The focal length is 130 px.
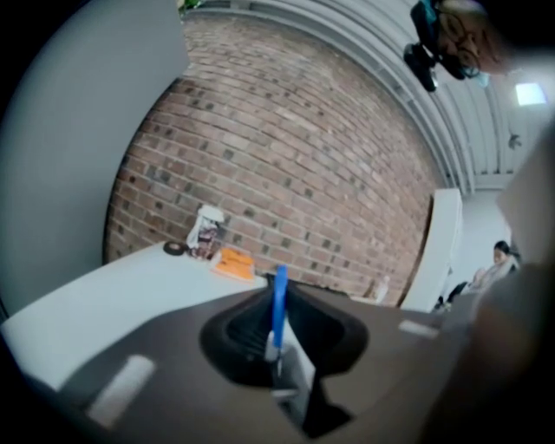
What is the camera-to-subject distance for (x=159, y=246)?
341 millimetres

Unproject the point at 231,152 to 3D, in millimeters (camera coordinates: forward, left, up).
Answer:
(445, 176, 267)

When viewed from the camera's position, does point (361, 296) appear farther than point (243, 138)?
Yes

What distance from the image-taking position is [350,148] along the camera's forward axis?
56.7cm

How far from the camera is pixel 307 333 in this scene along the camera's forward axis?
0.072 metres

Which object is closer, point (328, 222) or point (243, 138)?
point (243, 138)

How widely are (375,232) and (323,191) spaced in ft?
1.419

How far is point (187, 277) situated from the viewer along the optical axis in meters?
0.292

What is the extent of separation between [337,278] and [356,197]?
433 millimetres

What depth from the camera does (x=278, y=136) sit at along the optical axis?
1.574 ft

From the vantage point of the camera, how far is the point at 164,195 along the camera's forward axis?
39.8 centimetres

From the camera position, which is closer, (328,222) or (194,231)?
(194,231)

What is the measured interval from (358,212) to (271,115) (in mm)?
614

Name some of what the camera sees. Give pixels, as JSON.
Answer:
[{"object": "blue handle", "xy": [279, 299]}]

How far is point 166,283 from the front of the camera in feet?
0.751

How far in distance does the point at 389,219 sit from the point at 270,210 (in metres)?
0.760

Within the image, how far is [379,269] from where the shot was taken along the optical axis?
0.708 meters

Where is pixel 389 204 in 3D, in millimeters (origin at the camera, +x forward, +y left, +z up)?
(674, -701, 116)
